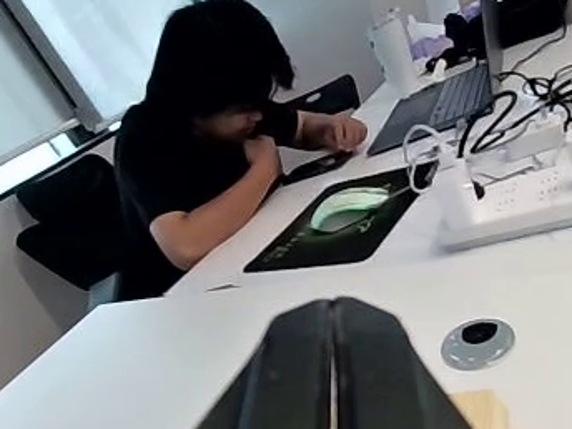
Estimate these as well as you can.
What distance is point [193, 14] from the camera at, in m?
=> approx. 0.974m
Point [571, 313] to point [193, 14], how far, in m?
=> approx. 0.836m
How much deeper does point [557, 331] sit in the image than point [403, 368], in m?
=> approx. 0.268m
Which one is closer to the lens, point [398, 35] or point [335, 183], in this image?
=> point [335, 183]
